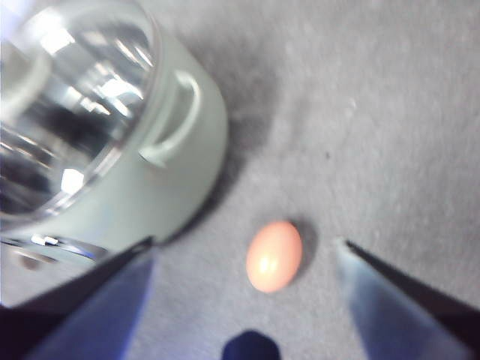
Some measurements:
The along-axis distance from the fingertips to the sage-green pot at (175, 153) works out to 14 centimetres.
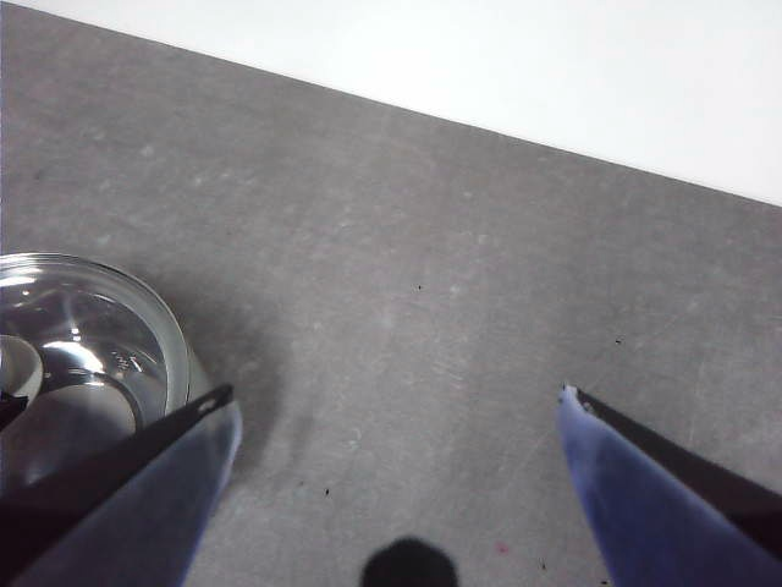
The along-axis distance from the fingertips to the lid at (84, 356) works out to 30 centimetres.
